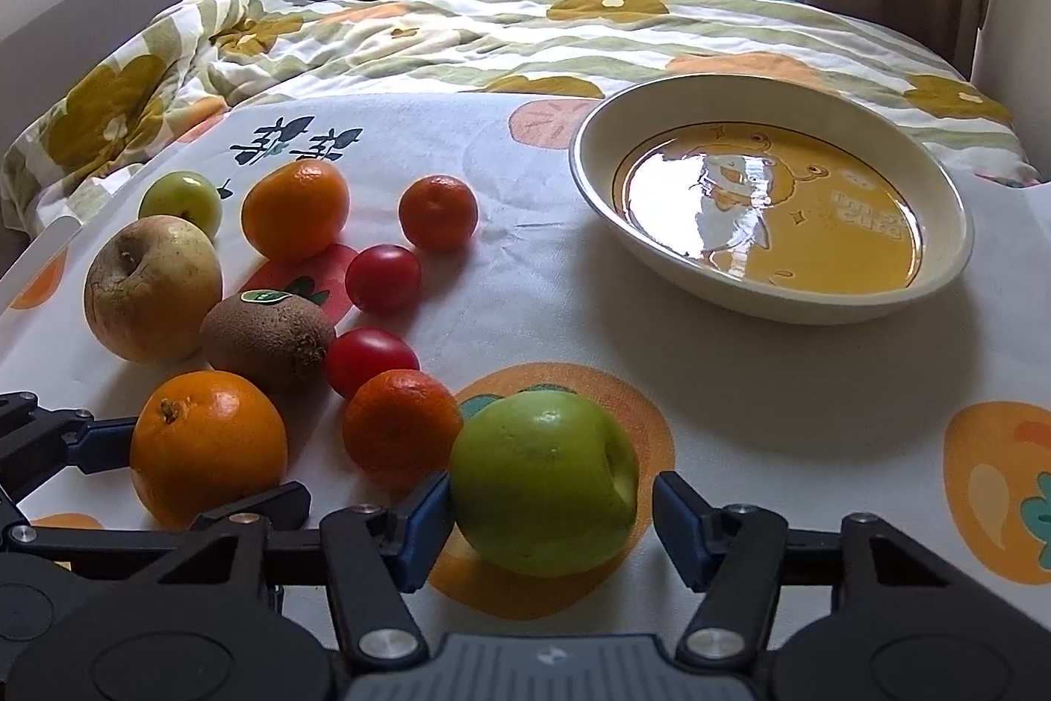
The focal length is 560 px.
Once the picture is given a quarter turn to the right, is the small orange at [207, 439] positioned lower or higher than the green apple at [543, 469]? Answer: higher
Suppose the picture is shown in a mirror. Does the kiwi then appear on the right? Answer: yes
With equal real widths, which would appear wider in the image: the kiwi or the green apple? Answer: the green apple
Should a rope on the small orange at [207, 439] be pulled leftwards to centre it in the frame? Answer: no
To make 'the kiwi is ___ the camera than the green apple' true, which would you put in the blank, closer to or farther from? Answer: farther from
